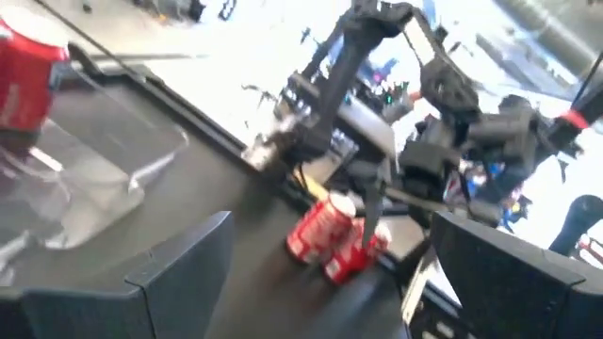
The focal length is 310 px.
Q1. Versus the red Coca-Cola can near column 34, row 55, is the red soda can near column 323, row 226 closer or farther in camera depth?
A1. farther

Q2. Up or down in the image: which way must the red soda can near column 323, row 226 move to reach the red Coca-Cola can near column 34, row 55?
A2. up

Q3. which direction should the gripper slide sideways so it gets farther from the red Coca-Cola can near column 34, row 55?
A3. right

Q4. Horizontally, relative to the red soda can near column 323, row 226, is the red Coca-Cola can near column 34, row 55 left or right in the picture?
A4. left

